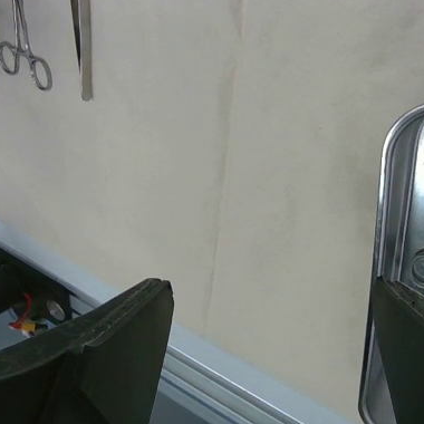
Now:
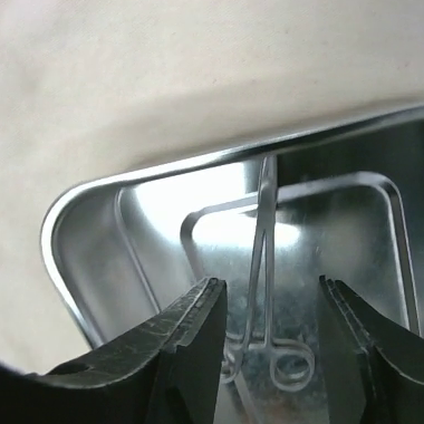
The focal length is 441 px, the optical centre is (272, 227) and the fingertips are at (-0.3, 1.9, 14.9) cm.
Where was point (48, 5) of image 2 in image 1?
out of view
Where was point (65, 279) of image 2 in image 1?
[385, 173]
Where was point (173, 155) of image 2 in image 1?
out of view
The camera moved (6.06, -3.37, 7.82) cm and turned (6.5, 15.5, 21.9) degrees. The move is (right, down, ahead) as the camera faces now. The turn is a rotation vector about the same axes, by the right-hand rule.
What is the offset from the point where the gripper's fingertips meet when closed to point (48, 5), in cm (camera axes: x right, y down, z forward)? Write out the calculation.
In image 1: out of view, so can't triangulate
Estimated depth ≈ 15.3 cm
Right of the camera ≈ -7.9 cm
Down from the camera ≈ -7.8 cm
Offset = (right, down, depth) - fingertips = (-7.9, -7.8, 15.3) - (-0.3, 1.9, 14.9) = (-7.6, -9.7, 0.4) cm
Would closing now pinch that exact spot? no
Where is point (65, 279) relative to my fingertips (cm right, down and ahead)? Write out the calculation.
In image 1: (385, 173)
Lens distortion: small
Without the rotation = (385, 173) rotated by (-6.5, -15.5, -21.9) degrees = (248, 209)
Shift in x = 248 - 65 = 183 px
Pixels from centre = 248 - 272 = -24 px
Depth = (focal length * move right - pixels from centre * move ahead) / shift = (441 * 6.06 - (-24) * 7.82) / 183 = (2672.46 - (-187.68)) / 183 = 2860.14 / 183 = 15.6 cm
Right of the camera = (x - centre x) * depth / focal length = (65 - 272) * 15.6 / 441 = -7.3 cm
Down from the camera = (y - centre y) * depth / focal length = (279 - 227) * 15.6 / 441 = 1.8 cm
Offset = (right, down, depth) - fingertips = (-7.3, 1.8, 15.6) - (-0.3, 1.9, 14.9) = (-7.0, -0.1, 0.7) cm
Would closing now pinch that exact spot? no
